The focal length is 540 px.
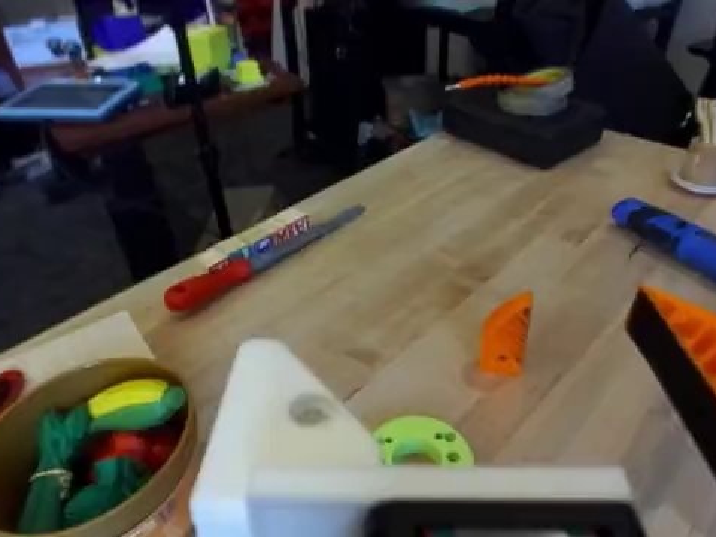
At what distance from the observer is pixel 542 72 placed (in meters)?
0.912

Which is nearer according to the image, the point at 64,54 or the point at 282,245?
the point at 282,245

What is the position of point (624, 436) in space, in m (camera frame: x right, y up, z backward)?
(0.224, -0.141, -0.446)

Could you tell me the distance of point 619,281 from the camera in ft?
2.018

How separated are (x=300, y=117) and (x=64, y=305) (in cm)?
151.9

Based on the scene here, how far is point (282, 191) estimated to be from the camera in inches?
102.82

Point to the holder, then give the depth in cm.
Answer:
(709, 161), 73.7 cm

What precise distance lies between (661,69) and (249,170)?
1899 mm

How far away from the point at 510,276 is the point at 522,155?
12.29 inches

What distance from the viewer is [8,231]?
2515 mm

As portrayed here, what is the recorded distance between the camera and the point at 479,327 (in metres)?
0.566

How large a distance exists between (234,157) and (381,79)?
89.4cm

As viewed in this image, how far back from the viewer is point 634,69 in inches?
65.74

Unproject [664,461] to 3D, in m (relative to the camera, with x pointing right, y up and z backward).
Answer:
(0.245, -0.155, -0.423)

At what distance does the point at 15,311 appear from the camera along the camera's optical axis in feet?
6.735

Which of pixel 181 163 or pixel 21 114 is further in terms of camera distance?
pixel 181 163

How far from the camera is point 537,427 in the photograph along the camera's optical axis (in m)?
0.459

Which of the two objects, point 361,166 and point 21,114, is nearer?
point 21,114
